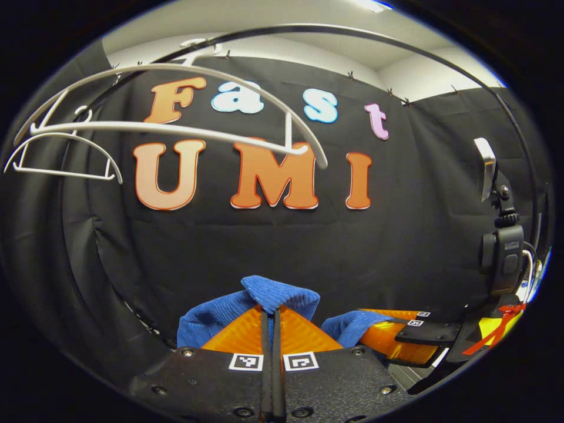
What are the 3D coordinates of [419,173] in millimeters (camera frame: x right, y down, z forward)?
(933, -294, 1005)

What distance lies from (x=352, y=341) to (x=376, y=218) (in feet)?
2.859

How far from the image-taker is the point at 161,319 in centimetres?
66.7

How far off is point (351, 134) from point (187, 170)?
795 millimetres

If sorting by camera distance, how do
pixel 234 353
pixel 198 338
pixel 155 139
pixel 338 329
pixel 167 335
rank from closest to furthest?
pixel 234 353 → pixel 198 338 → pixel 338 329 → pixel 155 139 → pixel 167 335

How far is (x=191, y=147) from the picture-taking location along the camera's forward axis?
63.1 centimetres

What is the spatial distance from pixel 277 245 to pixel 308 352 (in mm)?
688

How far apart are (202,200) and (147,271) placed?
0.466 meters

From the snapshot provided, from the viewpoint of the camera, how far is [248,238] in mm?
723

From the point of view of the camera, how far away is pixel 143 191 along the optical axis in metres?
0.599

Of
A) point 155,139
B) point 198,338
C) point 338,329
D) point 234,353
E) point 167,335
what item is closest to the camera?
point 234,353

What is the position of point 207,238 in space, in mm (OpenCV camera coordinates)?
(-290, 120, 683)

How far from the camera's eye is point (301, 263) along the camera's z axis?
0.779 m

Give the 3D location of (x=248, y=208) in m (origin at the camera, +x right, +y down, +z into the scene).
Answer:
(-0.128, -0.014, 0.718)

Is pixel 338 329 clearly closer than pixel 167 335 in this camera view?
Yes

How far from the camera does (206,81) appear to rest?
0.646 m

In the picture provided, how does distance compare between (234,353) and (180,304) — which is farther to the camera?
(180,304)

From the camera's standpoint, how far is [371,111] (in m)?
0.901

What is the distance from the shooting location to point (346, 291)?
2.779 ft

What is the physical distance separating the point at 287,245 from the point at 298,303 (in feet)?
2.053

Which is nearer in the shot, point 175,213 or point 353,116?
point 175,213

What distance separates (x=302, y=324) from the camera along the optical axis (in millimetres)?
102

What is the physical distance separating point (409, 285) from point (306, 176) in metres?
1.084
